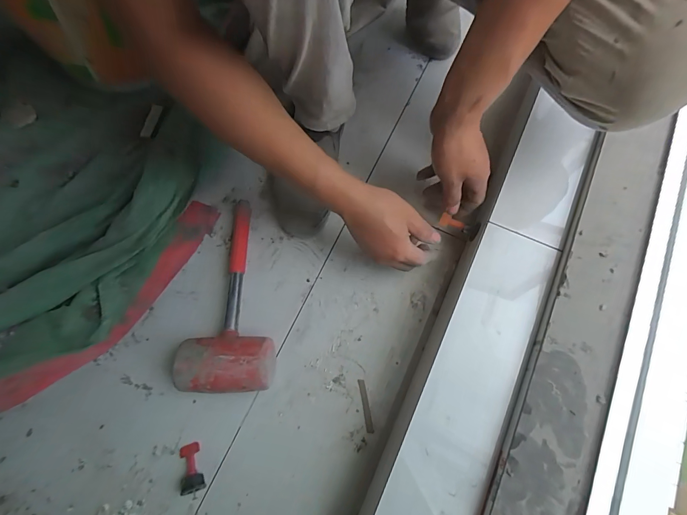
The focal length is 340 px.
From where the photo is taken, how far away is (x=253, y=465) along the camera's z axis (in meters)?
0.47

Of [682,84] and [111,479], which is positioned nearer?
[682,84]

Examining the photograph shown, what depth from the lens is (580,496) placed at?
34.8 cm

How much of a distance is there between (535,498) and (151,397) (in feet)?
1.63

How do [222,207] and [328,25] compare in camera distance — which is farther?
[222,207]

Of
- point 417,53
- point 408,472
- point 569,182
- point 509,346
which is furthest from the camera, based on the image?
point 417,53

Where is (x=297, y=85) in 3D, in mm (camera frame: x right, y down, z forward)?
(-60, -226, 452)

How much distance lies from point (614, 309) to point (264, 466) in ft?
1.60

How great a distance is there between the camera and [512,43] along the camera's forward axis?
1.103 ft

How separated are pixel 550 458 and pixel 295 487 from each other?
1.027 feet

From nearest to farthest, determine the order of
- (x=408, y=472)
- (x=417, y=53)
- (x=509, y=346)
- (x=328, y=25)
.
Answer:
(x=328, y=25)
(x=408, y=472)
(x=509, y=346)
(x=417, y=53)

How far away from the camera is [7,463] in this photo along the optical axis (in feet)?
1.53

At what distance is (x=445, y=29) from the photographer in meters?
0.66

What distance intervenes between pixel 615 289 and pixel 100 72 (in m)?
0.86

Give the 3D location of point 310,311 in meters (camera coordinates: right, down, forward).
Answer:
(-0.051, 0.083, 0.528)

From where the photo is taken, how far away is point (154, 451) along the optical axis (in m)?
0.47

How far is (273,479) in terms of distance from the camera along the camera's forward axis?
46.1 cm

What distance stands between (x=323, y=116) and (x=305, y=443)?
17.64 inches

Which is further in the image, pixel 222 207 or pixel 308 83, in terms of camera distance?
pixel 222 207

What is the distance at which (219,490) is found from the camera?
455 millimetres

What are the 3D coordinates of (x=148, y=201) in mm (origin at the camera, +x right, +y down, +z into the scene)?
(-298, -86, 523)

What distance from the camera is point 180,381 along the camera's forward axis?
1.427ft

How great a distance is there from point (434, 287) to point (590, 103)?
0.30 m
